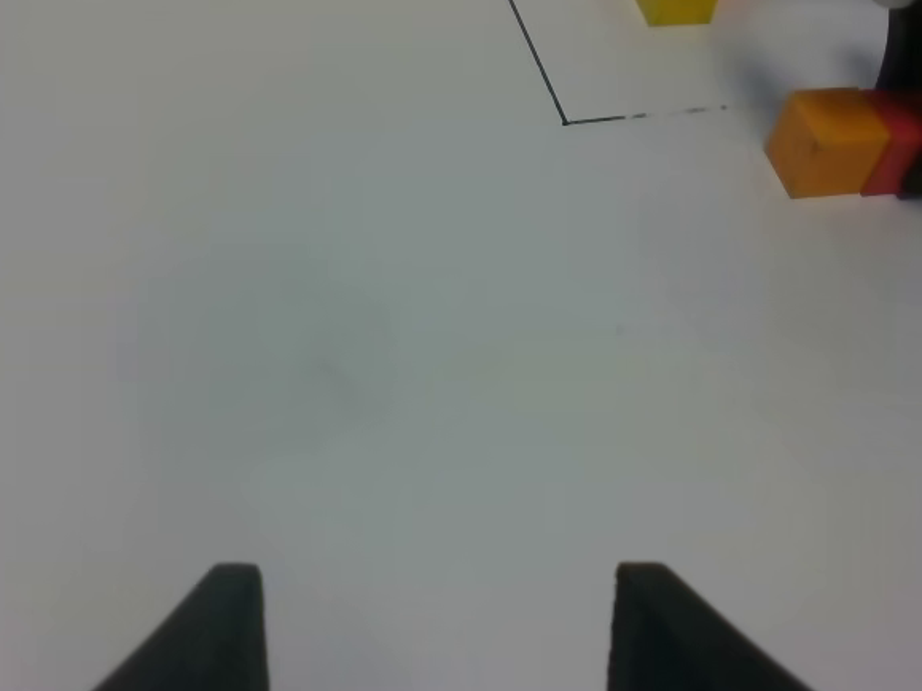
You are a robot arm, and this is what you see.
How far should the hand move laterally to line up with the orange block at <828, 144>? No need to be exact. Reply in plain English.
Roughly 21 cm to the right for the orange block at <828, 144>.
